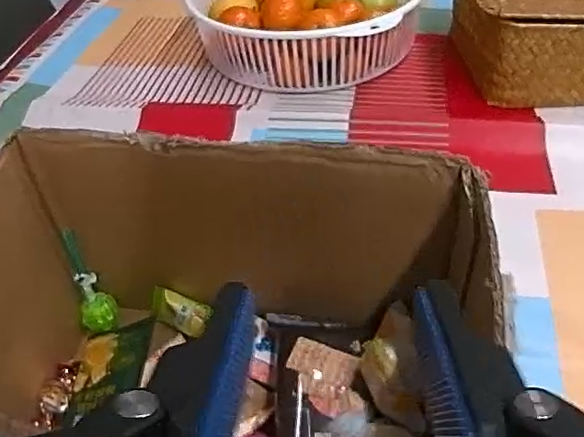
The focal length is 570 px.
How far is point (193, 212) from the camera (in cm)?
27.1
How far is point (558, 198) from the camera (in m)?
0.417
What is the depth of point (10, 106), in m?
0.537
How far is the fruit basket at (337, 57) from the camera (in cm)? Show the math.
Real size ≈ 21.0 cm
Edge pixels: (195, 23), (419, 7)
Size in the image = √((419 − 195)² + (23 − 7)²) = 225 px
Distance from the camera = focal length × real size / size in the image = 570 × 21.0 / 225 = 53.2 cm
